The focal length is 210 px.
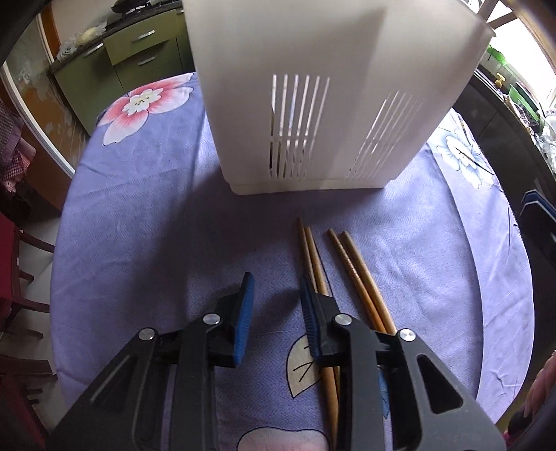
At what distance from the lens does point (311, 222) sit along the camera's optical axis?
0.149 meters

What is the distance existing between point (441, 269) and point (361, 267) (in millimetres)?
82

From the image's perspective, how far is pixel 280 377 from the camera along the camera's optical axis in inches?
4.20

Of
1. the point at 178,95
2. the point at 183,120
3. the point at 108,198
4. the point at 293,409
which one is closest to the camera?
the point at 293,409

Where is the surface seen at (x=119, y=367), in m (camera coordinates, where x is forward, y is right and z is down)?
(0.044, -0.051, 0.046)

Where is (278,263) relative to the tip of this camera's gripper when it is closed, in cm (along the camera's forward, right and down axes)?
(0.5, 0.2, -1.2)

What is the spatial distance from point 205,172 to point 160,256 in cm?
7.4

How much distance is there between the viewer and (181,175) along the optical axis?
16.1cm

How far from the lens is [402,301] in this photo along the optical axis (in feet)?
0.418

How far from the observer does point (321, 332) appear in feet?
0.245

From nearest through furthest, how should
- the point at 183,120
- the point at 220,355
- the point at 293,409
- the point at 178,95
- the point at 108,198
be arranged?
the point at 220,355 → the point at 293,409 → the point at 108,198 → the point at 183,120 → the point at 178,95

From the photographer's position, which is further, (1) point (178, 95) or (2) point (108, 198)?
(1) point (178, 95)

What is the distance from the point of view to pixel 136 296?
0.120m

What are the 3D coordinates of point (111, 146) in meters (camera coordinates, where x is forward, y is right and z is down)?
(0.178, -0.188, -0.093)

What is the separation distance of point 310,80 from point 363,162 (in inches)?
2.88

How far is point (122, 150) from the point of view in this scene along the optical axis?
6.88 inches

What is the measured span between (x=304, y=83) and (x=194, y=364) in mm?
109

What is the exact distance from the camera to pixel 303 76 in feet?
0.225

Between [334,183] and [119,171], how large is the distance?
0.197 meters

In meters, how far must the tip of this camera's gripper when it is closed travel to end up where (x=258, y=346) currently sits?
0.041

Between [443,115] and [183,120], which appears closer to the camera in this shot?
[443,115]

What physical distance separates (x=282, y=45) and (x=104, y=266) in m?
0.181

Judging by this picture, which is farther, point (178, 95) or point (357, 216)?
point (178, 95)

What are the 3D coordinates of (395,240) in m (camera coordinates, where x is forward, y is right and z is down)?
(0.146, 0.092, 0.010)

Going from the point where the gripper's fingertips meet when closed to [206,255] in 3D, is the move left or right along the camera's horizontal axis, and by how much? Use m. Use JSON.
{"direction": "left", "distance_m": 0.045}

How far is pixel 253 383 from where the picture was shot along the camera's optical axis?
104mm

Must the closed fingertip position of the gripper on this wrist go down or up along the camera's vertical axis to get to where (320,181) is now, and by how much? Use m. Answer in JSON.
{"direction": "up", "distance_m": 0.067}
